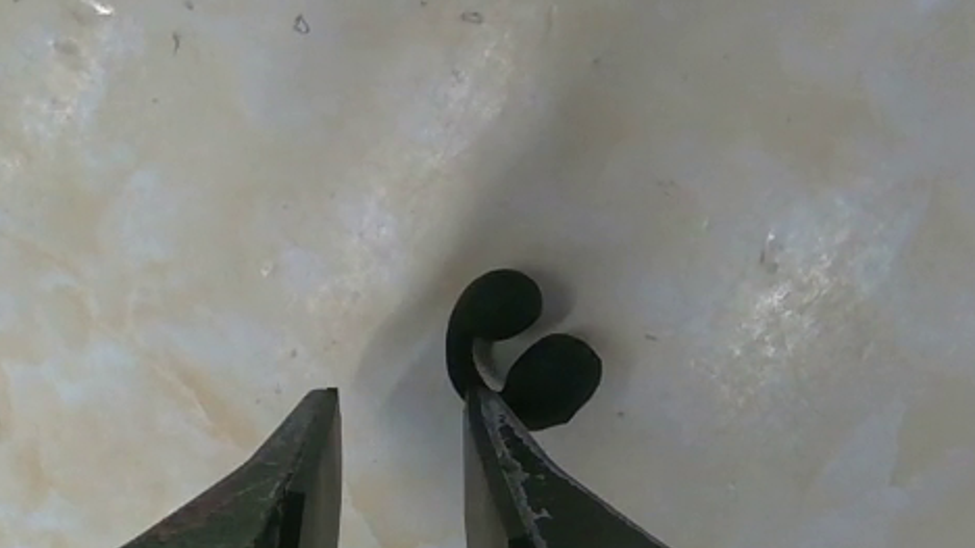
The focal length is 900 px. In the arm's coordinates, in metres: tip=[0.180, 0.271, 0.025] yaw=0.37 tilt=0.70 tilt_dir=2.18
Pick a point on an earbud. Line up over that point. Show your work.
Earbud: pixel (523, 363)
Where the gripper would land: (419, 385)
Offset right in the picture ~ 0.018 m
Offset up in the picture ~ 0.006 m
Picture right, in the arm's axes = (cos(yaw), sin(yaw)) = (cos(0.37), sin(0.37)) = (0.932, 0.362)
Picture up, in the arm's axes = (-sin(yaw), cos(yaw)) = (-0.362, 0.932)
Move = offset right * picture right + offset up * picture up = 0.018 * (0.932, 0.362) + 0.006 * (-0.362, 0.932) = (0.015, 0.012) m
Goal = tip + move = (0.180, 0.271) + (0.015, 0.012) = (0.195, 0.283) m
Length of the move = sqrt(0.015**2 + 0.012**2) = 0.019 m
Lined up already (within 0.02 m)? 0.019 < 0.02, so yes
